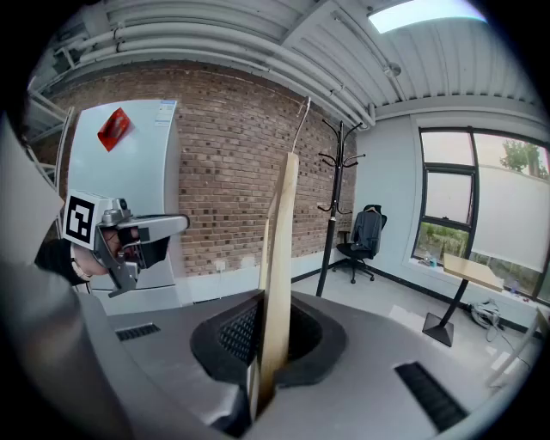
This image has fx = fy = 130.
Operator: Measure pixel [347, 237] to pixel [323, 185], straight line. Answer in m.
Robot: 1.17
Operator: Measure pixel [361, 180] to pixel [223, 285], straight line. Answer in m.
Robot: 2.70
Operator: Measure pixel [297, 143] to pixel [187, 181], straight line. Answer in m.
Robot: 1.24
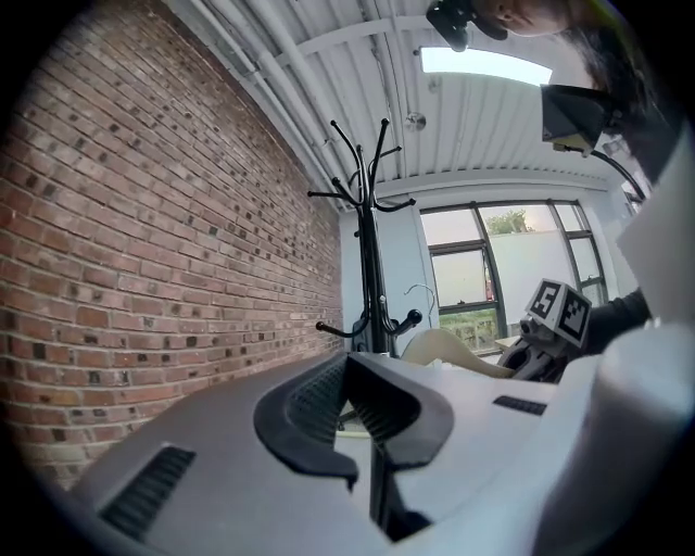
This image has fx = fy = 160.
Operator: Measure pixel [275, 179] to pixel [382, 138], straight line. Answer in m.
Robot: 0.96
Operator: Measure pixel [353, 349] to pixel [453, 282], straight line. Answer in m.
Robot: 1.57
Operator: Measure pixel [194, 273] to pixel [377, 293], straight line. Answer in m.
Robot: 0.69
